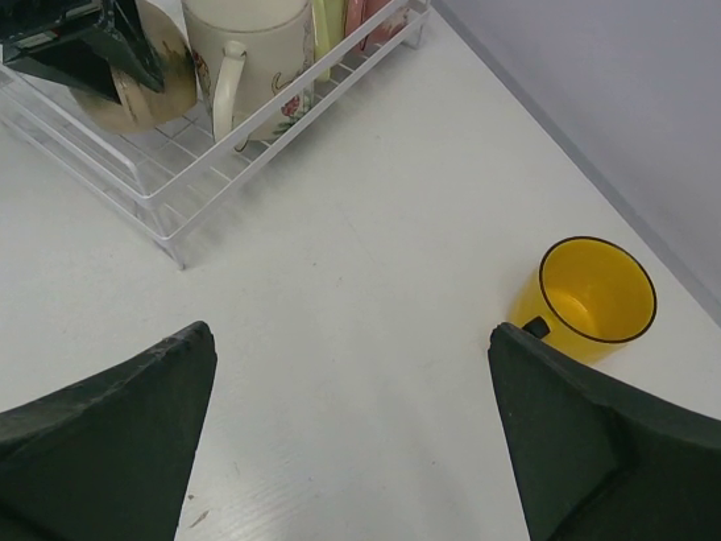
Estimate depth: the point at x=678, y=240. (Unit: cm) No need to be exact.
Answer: The point at x=678, y=240 sits about 51 centimeters away.
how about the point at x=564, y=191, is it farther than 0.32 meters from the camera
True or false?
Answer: true
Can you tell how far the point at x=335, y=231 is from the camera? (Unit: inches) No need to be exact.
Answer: Depth: 19 inches.
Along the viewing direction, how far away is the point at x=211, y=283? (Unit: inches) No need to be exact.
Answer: 18 inches.
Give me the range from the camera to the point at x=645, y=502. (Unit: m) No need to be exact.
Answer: About 0.07 meters.
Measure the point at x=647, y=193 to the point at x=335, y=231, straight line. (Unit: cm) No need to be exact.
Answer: About 32 centimeters, straight-line.
